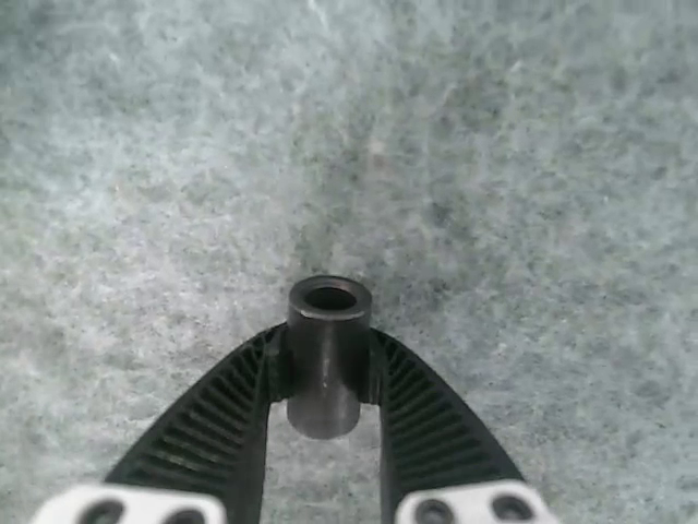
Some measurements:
> How far is the point at x=555, y=441 from where the picture was taken? (in mm)
Depth: 146 mm.
> Estimate the camera's range to the dark sleeve at x=328, y=329. (in mm)
About 106 mm from the camera.
> Is the point at x=524, y=59 nearer than 200 mm to the camera or not? Return a boolean.
true
> quick q: the point at x=31, y=404 under 80 mm from the cam? Return a boolean.
false
> depth from camera for the point at x=169, y=304
(in mm)
That's 135 mm.
